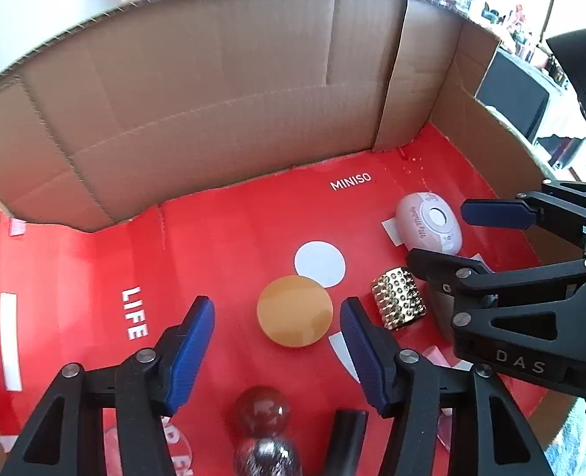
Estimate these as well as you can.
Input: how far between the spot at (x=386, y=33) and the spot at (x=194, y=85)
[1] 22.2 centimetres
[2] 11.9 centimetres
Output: 2
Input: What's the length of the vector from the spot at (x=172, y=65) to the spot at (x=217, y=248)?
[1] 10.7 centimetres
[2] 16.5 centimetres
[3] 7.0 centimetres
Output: 1
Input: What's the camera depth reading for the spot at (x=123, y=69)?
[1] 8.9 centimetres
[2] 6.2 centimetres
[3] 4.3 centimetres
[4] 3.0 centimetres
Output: 1
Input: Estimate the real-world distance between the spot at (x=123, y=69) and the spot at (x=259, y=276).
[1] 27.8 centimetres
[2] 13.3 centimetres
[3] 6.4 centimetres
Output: 2
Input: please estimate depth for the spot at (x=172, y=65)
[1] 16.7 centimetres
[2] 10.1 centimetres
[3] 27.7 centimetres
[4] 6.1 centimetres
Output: 2
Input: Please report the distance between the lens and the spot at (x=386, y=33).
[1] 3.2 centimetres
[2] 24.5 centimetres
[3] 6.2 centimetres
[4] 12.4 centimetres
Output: 4
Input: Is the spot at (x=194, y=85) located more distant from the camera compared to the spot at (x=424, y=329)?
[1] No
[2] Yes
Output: 1
